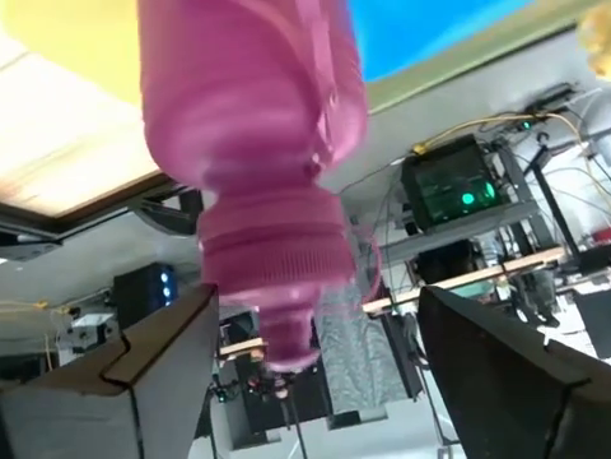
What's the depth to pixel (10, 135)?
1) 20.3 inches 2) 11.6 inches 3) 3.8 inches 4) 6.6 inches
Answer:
2) 11.6 inches
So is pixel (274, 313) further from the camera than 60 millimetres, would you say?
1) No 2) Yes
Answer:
2) Yes
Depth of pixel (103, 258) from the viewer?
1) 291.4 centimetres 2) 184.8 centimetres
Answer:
1) 291.4 centimetres
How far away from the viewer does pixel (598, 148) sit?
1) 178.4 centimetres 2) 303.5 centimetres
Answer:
2) 303.5 centimetres
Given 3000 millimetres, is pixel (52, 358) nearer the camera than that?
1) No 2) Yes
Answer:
1) No
